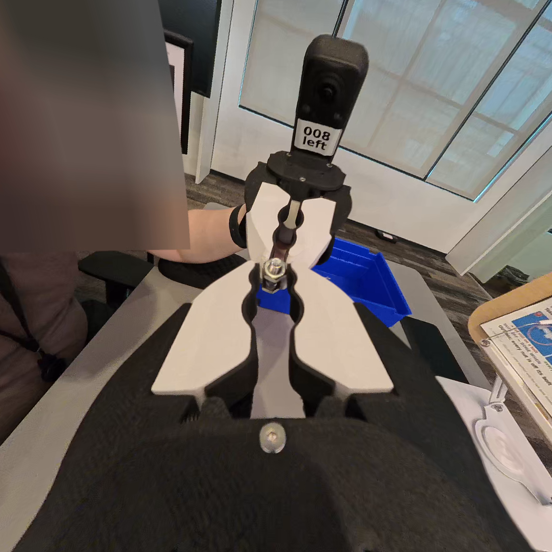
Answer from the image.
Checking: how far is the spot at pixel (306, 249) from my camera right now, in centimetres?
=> 15.8 centimetres.
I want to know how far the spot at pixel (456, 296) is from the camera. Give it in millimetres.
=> Roughly 2470 millimetres.
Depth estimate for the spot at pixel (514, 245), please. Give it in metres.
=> Approximately 2.734 metres.
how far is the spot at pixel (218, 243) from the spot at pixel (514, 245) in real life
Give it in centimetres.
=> It comes to 375.2 centimetres.
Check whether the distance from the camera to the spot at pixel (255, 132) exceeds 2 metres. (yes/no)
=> Yes.
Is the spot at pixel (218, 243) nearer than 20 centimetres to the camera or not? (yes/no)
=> No.
